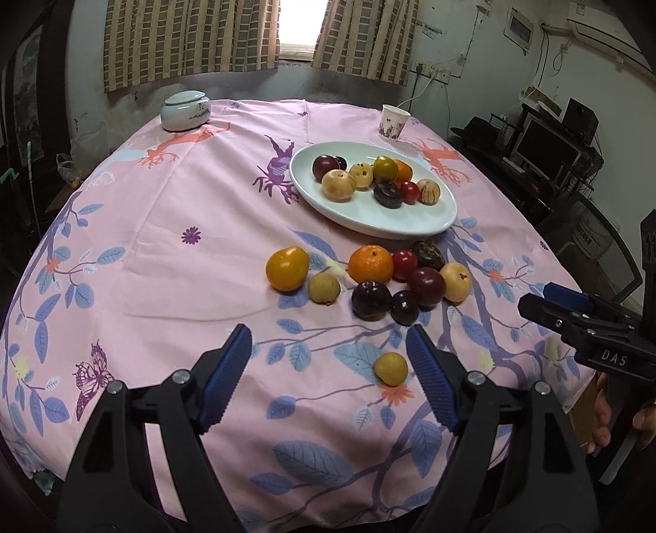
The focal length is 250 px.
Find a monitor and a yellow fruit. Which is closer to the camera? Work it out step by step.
Monitor: at (531, 150), depth ≈ 106.5 cm
Yellow fruit: at (288, 267), depth ≈ 21.8 cm
Depths: 21.8 < 106.5
Closer to the camera: yellow fruit
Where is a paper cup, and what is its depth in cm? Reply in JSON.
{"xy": [392, 121], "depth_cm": 52.4}
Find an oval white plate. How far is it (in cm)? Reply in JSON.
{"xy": [424, 222], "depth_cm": 33.8}
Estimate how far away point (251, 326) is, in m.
0.203
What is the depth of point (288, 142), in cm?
45.8
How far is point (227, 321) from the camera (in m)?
0.202
